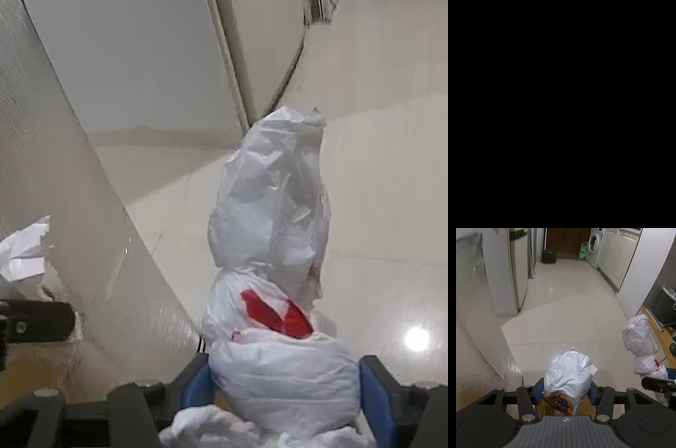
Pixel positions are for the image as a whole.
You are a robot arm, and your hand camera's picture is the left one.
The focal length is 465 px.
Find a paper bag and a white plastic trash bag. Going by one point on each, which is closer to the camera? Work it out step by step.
Paper bag: pixel (10, 264), depth ≈ 18.3 cm
White plastic trash bag: pixel (281, 267), depth ≈ 15.6 cm
Comparison: 15.6 < 18.3
Answer: white plastic trash bag
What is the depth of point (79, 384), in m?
0.484
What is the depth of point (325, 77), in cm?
134.5
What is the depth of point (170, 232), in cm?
104.8
